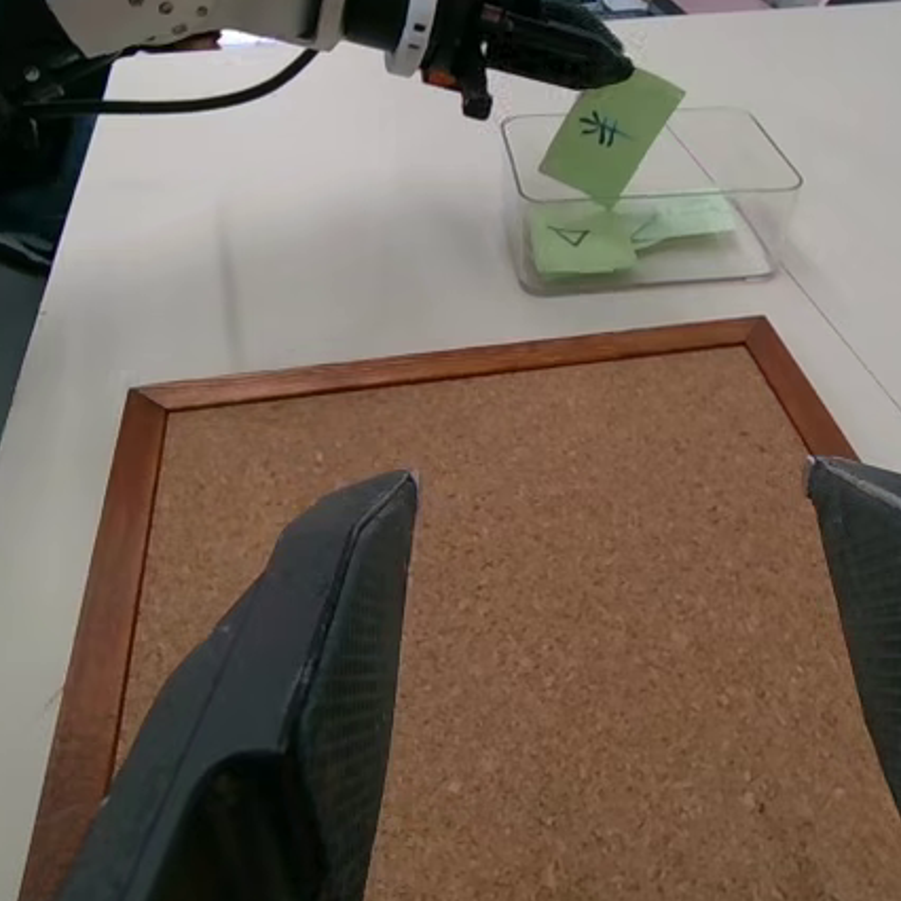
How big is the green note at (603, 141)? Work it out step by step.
True size ≈ 7.2 cm
Endpoints: (574, 188), (647, 72)
Apparent size = sqrt((647 - 574)^2 + (188 - 72)^2) = 137 px
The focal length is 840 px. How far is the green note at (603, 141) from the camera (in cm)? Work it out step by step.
Depth = focal length * true size / apparent size = 840 * 7.2 / 137 = 44.1 cm
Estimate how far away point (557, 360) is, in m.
0.380
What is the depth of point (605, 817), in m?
0.231
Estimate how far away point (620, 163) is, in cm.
46.3
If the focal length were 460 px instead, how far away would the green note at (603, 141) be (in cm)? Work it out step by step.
Depth = focal length * true size / apparent size = 460 * 7.2 / 137 = 24.2 cm
